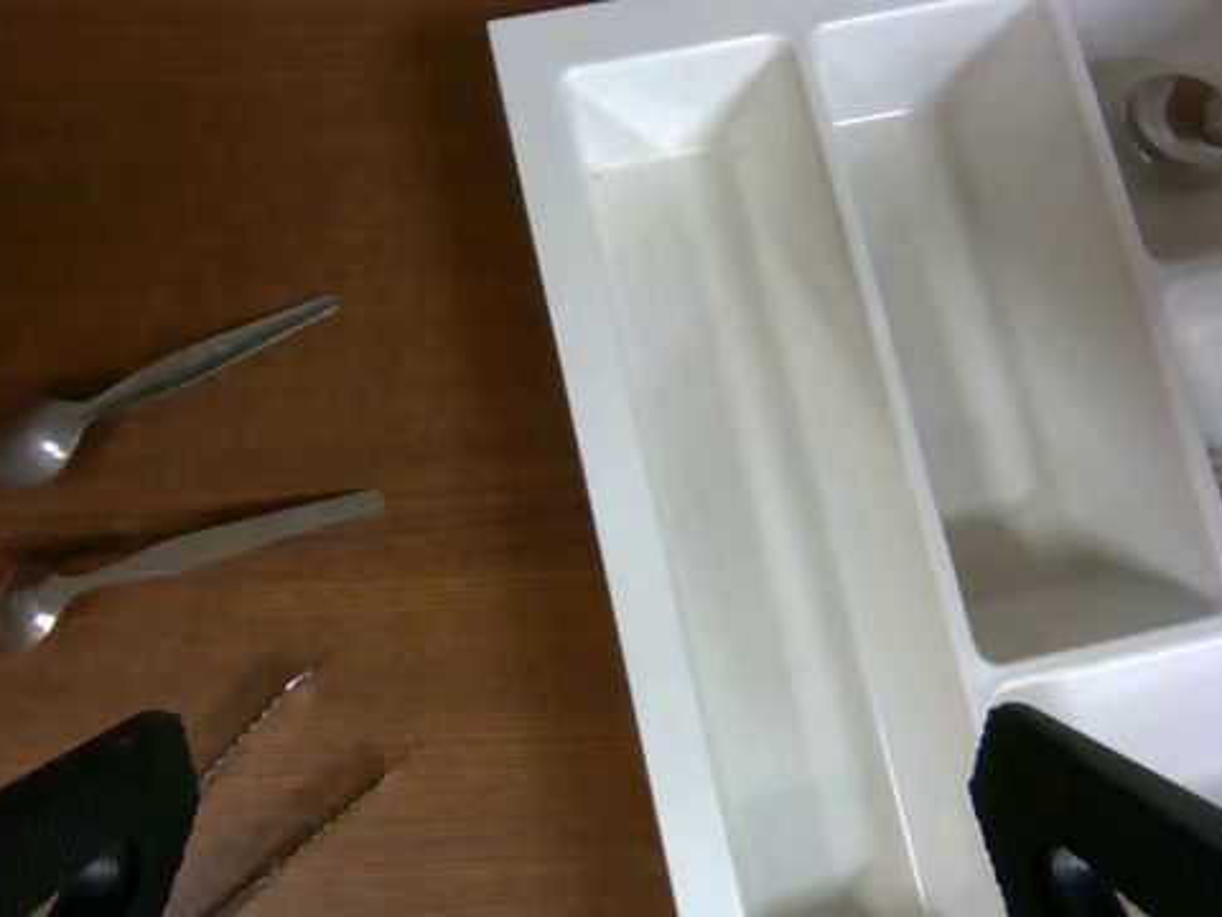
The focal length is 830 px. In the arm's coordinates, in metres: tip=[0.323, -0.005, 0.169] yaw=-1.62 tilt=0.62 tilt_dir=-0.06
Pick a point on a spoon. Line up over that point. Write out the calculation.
Spoon: pixel (36, 434)
Spot straight below the gripper: (582, 650)
Error right in the image ≈ -0.180 m
Error up in the image ≈ 0.069 m
Image right, in the arm's axes = (cos(yaw), sin(yaw)) = (cos(-1.62), sin(-1.62)) = (-0.049, -0.999)
Image up, in the arm's axes = (-sin(yaw), cos(yaw)) = (0.999, -0.049)
Move = error right × image right + error up × image up = -0.180 × (-0.049, -0.999) + 0.069 × (0.999, -0.049) = (0.078, 0.176) m
Target = tip + move = (0.323, -0.005) + (0.078, 0.176) = (0.401, 0.171) m
Length of the move = √(0.078² + 0.176²) = 0.193 m
Lined up already (within 0.02 m)? 0.193 ≥ 0.02, so no
